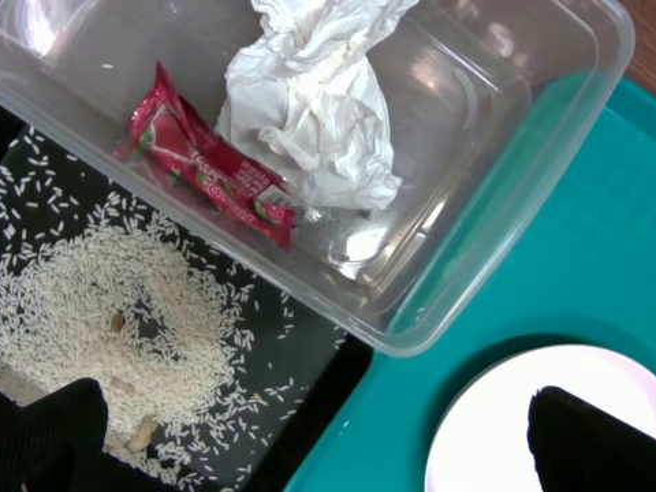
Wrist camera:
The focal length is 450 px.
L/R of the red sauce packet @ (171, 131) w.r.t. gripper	left
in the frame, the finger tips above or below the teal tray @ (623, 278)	below
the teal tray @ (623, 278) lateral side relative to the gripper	right
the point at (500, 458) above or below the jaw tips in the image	below
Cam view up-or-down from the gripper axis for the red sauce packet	up
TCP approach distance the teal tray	20 cm
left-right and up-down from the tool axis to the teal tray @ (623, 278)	right by 21 cm, then down by 8 cm
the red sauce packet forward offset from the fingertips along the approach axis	18 cm
